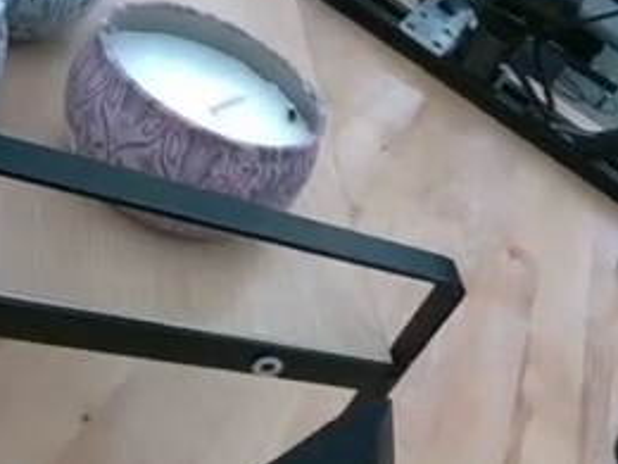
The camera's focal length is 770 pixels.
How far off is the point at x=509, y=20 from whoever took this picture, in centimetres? 75.4 centimetres.
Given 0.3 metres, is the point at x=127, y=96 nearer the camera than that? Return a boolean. True
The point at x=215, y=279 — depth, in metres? 0.202 metres.
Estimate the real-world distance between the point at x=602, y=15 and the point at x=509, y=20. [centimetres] 38.4 centimetres.
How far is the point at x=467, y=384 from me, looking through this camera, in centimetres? 44.9 centimetres.
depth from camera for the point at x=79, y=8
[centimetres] 23.8 centimetres.
